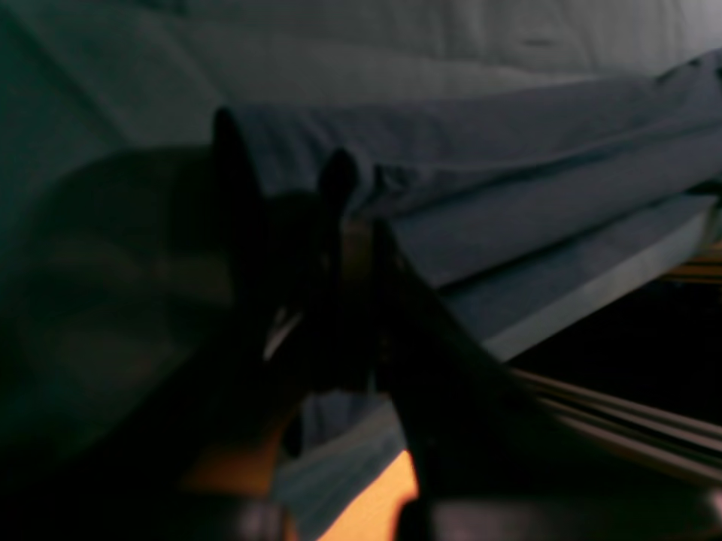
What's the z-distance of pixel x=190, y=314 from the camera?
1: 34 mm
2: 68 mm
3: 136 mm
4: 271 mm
3
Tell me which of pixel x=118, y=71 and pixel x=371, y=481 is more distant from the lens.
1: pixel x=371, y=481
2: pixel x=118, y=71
1
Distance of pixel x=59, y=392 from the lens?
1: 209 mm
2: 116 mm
2
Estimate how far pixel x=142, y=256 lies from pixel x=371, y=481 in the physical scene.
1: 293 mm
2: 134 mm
2
